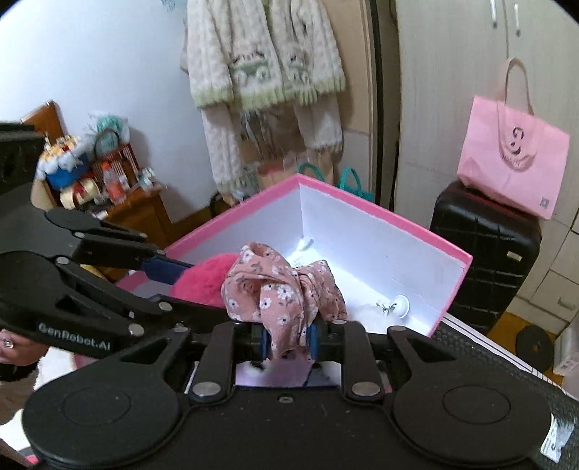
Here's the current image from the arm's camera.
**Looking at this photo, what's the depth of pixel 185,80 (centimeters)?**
approximately 112.0 cm

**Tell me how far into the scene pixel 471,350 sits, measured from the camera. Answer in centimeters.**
approximately 22.7 cm

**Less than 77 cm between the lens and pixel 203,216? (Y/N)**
N

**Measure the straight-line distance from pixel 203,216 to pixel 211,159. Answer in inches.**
approximately 29.5 in

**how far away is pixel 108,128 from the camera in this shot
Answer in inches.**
approximately 35.9 in

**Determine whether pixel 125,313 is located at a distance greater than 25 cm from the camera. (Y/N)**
N

